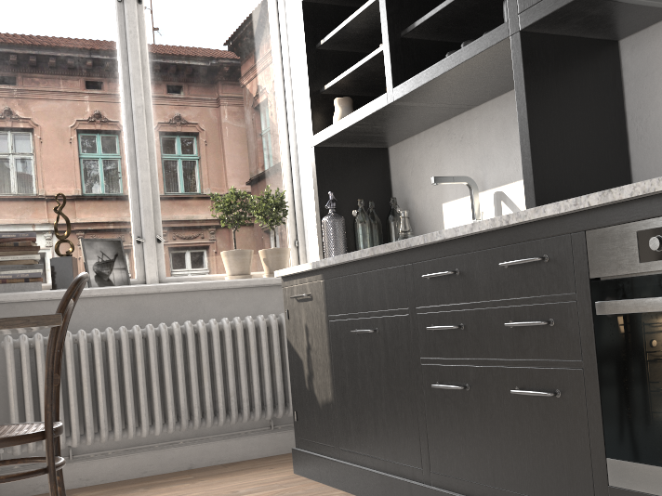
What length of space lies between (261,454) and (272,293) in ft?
2.83

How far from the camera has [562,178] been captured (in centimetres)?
253

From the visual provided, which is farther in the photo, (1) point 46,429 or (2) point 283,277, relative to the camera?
(2) point 283,277

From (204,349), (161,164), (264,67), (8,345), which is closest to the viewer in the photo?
(8,345)

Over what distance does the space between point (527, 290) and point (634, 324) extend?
0.39 meters

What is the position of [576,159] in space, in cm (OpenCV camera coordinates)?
(77, -28, 256)

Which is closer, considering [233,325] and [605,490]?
[605,490]

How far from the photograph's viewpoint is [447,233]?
8.19 feet

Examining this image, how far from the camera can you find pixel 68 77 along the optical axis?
14.5 ft

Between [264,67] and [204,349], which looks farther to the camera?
[264,67]

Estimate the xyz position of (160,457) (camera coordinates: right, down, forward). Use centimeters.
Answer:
(-85, 105, 414)

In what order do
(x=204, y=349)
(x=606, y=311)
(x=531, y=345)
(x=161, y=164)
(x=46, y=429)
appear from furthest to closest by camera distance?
(x=161, y=164) > (x=204, y=349) > (x=46, y=429) > (x=531, y=345) > (x=606, y=311)

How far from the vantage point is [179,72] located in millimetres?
4674

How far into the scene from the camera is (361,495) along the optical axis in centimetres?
316

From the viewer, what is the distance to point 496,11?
3.07 metres

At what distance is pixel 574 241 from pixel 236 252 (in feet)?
8.70

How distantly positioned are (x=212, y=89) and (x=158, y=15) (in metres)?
0.48

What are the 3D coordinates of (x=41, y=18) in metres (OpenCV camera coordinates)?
(-1.48, -1.18, 4.41)

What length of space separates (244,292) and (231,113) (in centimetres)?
106

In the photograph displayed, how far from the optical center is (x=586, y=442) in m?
2.01

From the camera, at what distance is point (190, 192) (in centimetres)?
462

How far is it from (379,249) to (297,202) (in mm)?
1975

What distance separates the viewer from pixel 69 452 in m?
3.96
